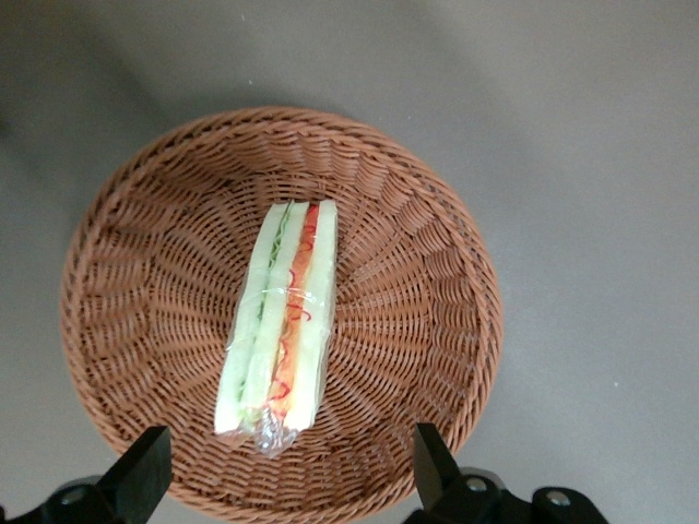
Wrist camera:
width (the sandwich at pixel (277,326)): 55mm
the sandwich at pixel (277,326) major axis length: 152mm
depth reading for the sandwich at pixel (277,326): 229mm
